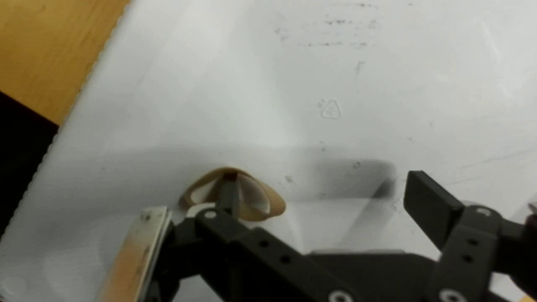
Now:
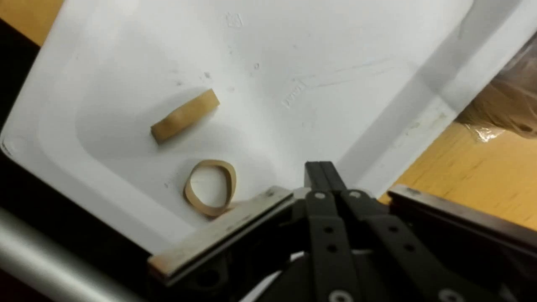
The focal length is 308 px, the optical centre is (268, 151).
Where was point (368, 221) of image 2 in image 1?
on the gripper
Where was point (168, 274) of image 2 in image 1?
on the gripper
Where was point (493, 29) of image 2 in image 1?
out of view
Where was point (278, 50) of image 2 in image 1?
[387, 144]
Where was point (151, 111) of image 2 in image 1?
hidden
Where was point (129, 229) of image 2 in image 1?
out of view
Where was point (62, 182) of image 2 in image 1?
out of view
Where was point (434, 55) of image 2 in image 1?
out of view
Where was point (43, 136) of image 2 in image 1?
[51, 272]
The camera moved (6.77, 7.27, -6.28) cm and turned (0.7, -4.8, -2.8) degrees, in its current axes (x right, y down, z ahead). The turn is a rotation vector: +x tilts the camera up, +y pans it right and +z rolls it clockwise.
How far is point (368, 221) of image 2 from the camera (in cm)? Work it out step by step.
Same point in image 1: it moves with the camera, so can't triangulate
Estimated depth: about 10.1 cm
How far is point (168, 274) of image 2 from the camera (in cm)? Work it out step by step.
Same point in image 1: it moves with the camera, so can't triangulate
Estimated depth: about 8.2 cm
